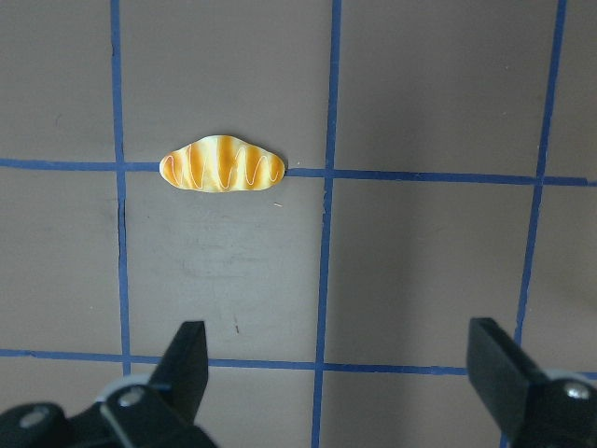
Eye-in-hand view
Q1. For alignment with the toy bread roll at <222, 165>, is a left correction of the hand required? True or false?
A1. True.

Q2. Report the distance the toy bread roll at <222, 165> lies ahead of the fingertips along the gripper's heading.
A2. About 34.0 cm, forward only.

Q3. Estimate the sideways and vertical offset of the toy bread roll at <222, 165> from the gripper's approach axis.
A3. You'd move 11.2 cm to the left and 3.3 cm up.

